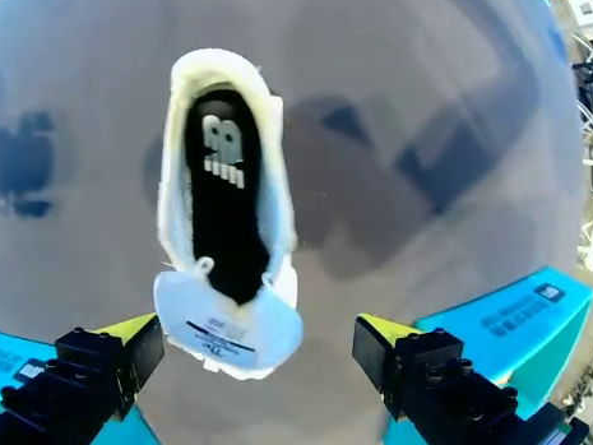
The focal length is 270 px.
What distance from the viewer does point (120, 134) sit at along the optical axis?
21.8 centimetres

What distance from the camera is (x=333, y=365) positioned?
30.9 cm

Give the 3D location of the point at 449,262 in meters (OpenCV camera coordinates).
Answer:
(0.198, 0.051, 0.304)

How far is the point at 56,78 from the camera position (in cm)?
18.6

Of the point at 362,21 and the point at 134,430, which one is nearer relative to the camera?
the point at 362,21

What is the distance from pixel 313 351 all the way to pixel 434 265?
0.589ft

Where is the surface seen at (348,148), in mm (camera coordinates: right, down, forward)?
(53, -72, 257)

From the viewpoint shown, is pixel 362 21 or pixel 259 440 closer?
pixel 362 21

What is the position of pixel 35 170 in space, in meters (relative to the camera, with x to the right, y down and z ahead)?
(-0.308, -0.062, 0.203)

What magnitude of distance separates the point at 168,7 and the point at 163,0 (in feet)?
0.045

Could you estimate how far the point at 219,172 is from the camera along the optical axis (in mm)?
204

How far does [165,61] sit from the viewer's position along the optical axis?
0.211 meters

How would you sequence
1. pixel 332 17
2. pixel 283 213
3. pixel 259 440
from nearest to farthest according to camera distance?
pixel 283 213 → pixel 332 17 → pixel 259 440

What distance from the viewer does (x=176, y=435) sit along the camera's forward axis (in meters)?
0.309

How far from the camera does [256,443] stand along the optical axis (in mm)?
331

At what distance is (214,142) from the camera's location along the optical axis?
196 mm

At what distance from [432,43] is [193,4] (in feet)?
0.921

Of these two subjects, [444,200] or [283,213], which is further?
[444,200]

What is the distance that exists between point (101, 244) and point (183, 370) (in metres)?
0.185

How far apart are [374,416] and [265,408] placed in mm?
188

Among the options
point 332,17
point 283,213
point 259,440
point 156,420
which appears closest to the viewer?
point 283,213

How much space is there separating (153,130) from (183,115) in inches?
3.78

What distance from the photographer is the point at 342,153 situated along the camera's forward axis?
10.11 inches
